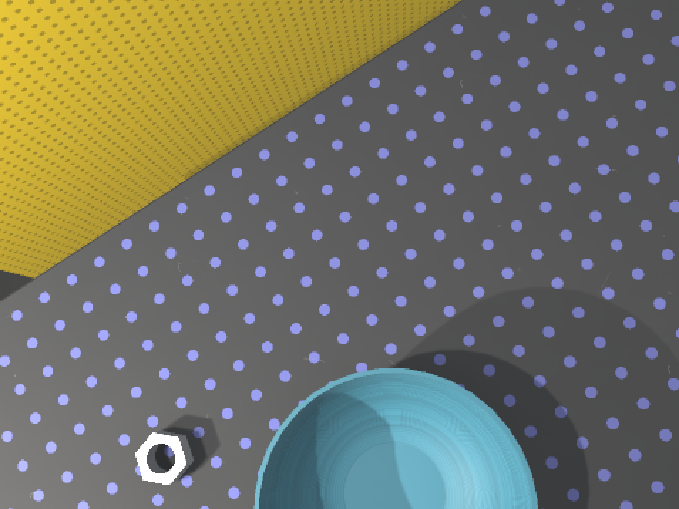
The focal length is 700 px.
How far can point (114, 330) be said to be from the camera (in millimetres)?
510

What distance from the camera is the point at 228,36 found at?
2.775 ft

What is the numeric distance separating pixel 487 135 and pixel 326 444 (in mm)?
246

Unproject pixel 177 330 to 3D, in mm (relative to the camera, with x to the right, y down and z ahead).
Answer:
(-118, 55, 506)

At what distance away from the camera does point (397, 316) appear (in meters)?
0.49

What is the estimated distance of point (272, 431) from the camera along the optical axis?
488mm

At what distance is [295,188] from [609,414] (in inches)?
10.59

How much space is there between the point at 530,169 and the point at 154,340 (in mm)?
297

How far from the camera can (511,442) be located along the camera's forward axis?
16.35 inches

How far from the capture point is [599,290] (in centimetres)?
48.4

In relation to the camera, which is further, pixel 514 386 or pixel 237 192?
pixel 237 192

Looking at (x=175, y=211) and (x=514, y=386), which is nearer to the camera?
(x=514, y=386)

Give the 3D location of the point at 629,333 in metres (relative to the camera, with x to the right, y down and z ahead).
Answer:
(0.198, 0.054, 0.478)

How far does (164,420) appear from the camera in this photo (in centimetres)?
49.6

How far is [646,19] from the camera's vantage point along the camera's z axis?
51.2 cm

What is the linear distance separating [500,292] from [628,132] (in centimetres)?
14.6
